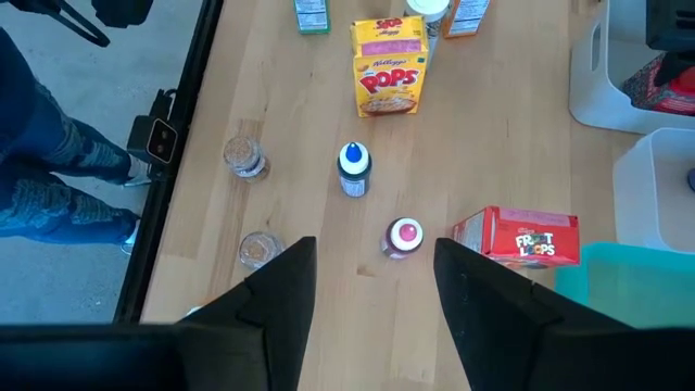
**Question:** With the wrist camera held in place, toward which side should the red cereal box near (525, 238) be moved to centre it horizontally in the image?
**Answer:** left

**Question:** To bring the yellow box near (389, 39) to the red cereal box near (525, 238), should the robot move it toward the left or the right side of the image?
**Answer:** right

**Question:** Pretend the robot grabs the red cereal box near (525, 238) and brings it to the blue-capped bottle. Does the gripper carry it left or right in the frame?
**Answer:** left

